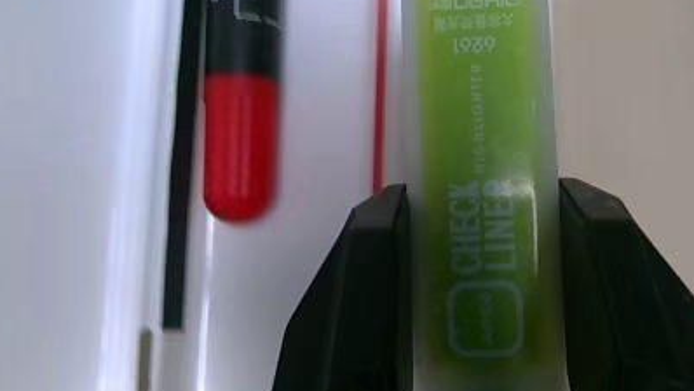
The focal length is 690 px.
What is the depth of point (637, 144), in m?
0.157
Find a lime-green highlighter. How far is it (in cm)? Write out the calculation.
Location: (482, 149)
Edges: (411, 217), (556, 208)
Span in pixels = sqrt((556 - 411)^2 + (217 - 208)^2) = 145 px
True span ≈ 2.3 cm
Depth = focal length * true span / span in pixels = 690 * 2.3 / 145 = 10.9 cm
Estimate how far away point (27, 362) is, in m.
0.135
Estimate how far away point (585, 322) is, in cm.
9.4
